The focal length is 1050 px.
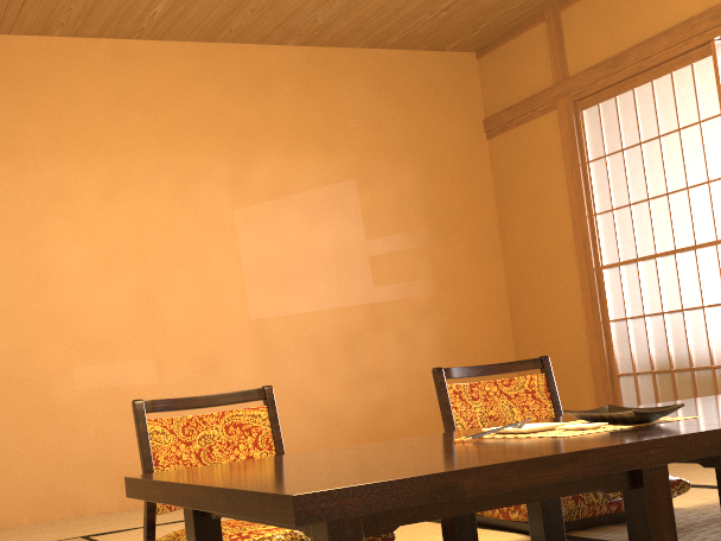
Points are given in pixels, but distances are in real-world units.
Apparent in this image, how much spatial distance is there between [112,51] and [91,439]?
2069 millimetres

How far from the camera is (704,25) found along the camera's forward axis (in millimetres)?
5148

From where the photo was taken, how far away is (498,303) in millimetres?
6560

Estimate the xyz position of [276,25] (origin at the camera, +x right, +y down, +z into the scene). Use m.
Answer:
(-0.46, -1.33, 5.77)

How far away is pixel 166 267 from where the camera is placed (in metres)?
5.57

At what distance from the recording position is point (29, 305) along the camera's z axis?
17.0ft

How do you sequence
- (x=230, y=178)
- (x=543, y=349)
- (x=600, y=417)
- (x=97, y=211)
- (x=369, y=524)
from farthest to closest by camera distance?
(x=543, y=349) > (x=230, y=178) > (x=97, y=211) > (x=600, y=417) > (x=369, y=524)

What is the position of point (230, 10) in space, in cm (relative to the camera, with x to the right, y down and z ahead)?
(-67, -134, 545)

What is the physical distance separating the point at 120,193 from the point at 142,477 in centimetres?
329

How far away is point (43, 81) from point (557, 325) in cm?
318

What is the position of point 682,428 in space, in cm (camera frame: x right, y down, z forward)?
(66, 33, 221)

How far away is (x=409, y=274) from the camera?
629cm

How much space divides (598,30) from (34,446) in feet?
12.0

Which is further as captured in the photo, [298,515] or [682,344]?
[682,344]

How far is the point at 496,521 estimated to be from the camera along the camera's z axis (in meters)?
3.47

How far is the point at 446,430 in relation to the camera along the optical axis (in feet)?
12.3

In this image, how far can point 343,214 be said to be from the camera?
614 cm

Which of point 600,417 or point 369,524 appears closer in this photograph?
point 369,524

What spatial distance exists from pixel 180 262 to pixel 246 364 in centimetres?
66

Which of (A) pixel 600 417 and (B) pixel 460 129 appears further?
(B) pixel 460 129

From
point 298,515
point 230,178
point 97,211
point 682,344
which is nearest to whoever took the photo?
point 298,515

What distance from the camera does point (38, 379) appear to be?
5159 mm

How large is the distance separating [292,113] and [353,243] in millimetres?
831
